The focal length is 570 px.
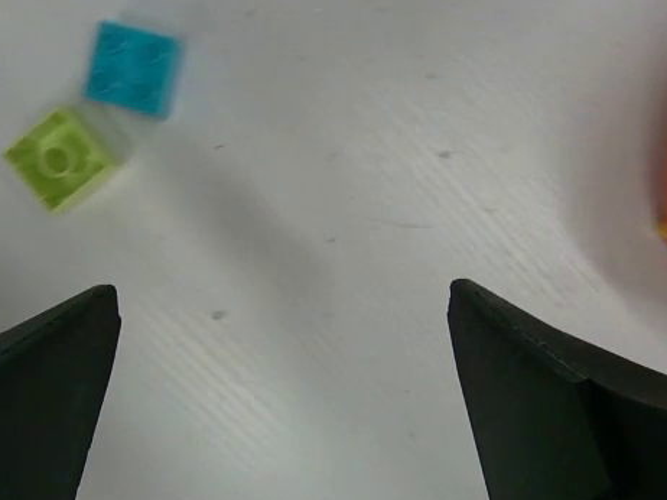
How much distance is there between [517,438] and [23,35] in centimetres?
24.0

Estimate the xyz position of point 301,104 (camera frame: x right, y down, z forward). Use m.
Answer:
(-0.014, -0.063, 0.244)

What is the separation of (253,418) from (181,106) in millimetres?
144

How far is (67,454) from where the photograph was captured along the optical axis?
0.379 ft

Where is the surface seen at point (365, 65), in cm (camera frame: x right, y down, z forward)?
(1.4, -8.0, 24.4)

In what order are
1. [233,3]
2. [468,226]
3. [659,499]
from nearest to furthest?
[659,499] < [233,3] < [468,226]

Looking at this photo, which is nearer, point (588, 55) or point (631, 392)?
point (631, 392)

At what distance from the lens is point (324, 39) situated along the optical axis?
0.790 ft

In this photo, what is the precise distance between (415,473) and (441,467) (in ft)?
0.04

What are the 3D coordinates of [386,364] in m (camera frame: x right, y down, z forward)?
(0.024, 0.052, 0.266)

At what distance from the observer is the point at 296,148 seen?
24.7cm

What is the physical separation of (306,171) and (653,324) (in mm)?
178

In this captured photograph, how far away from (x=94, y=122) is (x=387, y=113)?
0.416 feet

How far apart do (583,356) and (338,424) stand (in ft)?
0.62

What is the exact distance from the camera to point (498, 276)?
265 mm

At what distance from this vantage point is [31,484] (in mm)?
100

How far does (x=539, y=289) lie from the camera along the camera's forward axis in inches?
10.54

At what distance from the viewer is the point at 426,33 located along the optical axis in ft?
0.80

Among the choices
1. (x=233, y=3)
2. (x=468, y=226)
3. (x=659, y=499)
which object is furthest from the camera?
(x=468, y=226)

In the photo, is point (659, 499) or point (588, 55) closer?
point (659, 499)

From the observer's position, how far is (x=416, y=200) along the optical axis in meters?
0.26

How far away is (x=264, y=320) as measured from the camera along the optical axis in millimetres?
258
